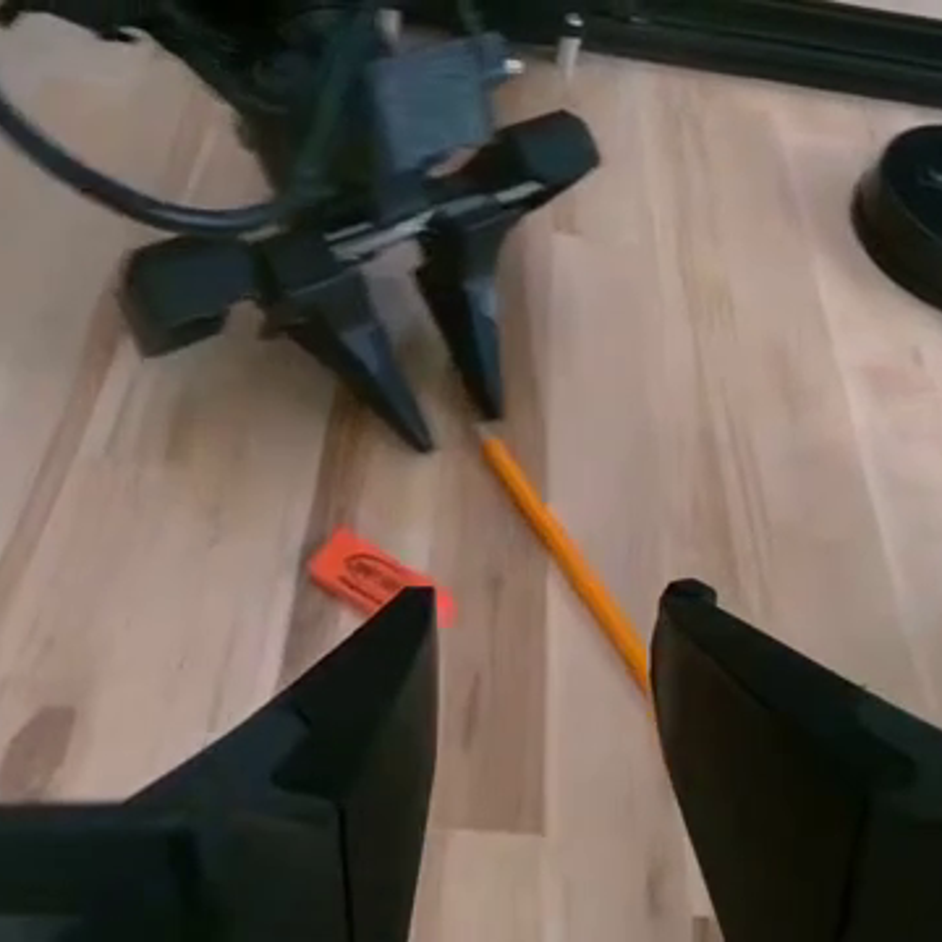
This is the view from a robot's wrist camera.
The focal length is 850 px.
1. What's the range from the camera to the pencil at <566, 566>? Answer in mm.
301mm
2. You're trying to reach the eraser at <375, 574>. Move left or right?
left
3. teleop check: sideways distance from claw to the pencil at <566, 566>? Answer in mm.
right by 21mm
4. What is the remaining forward travel for the fingers to reach the eraser at <375, 574>? Answer in mm.
160mm
